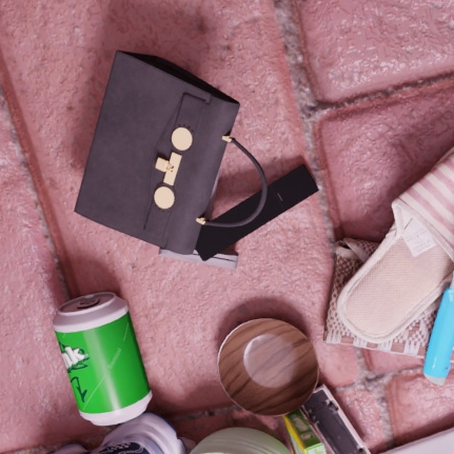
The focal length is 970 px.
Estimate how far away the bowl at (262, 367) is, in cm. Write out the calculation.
Edge pixels: (218, 367), (319, 367)
Real size: about 11.8 cm
Size in pixels = 319 - 218 = 101 px
Distance = focal length * real size / size in pixels = 970 * 11.8 / 101 = 113.3 cm
